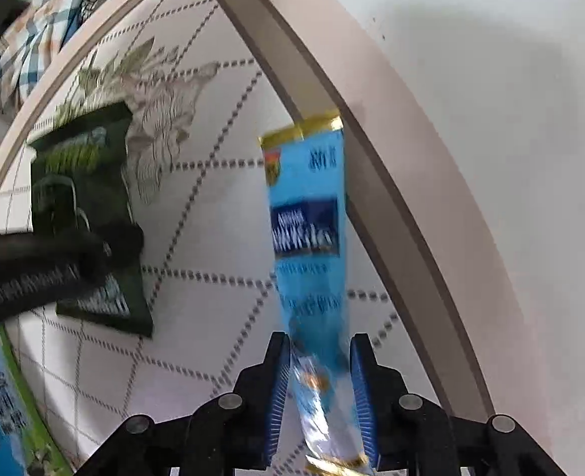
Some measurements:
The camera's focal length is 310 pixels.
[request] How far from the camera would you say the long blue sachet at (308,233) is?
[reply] ~4.0 inches
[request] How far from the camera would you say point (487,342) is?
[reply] ~4.1 inches
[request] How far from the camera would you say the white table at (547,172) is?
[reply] ~3.7 inches
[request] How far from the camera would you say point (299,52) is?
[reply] ~4.8 inches
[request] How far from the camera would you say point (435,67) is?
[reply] ~4.2 inches
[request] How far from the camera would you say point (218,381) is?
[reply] ~5.4 inches
